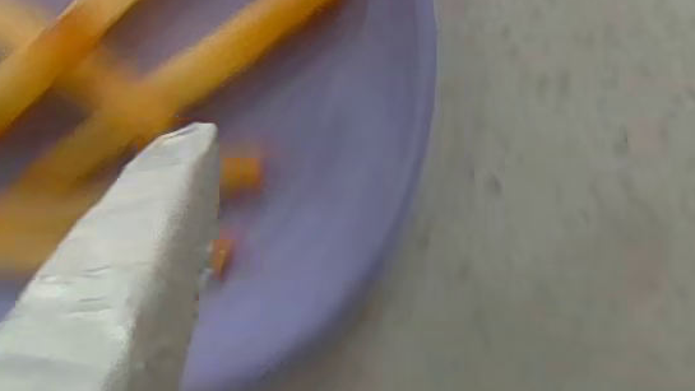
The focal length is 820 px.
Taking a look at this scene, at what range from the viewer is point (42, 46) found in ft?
0.603

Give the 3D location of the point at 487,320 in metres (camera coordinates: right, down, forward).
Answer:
(0.038, 0.034, 0.221)

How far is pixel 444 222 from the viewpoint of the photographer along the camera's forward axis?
206mm

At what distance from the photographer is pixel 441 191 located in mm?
201

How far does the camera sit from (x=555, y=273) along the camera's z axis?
0.211m

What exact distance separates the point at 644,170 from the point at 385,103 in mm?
65

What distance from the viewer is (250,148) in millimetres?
196

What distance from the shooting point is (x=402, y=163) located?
0.186 m

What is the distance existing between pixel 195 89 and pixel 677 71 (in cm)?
10.8

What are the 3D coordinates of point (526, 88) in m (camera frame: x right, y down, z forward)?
(0.041, -0.024, 0.186)

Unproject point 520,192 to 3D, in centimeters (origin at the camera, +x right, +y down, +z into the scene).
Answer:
(4.3, 0.0, 20.0)

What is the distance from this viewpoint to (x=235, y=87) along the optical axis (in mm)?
191

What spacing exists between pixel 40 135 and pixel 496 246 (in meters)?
0.115

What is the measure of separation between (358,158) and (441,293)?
0.049 m

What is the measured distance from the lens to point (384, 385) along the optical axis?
0.235 meters

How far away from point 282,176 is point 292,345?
4.3 centimetres

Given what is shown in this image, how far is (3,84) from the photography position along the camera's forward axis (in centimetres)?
18.7

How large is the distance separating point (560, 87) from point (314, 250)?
0.069 metres
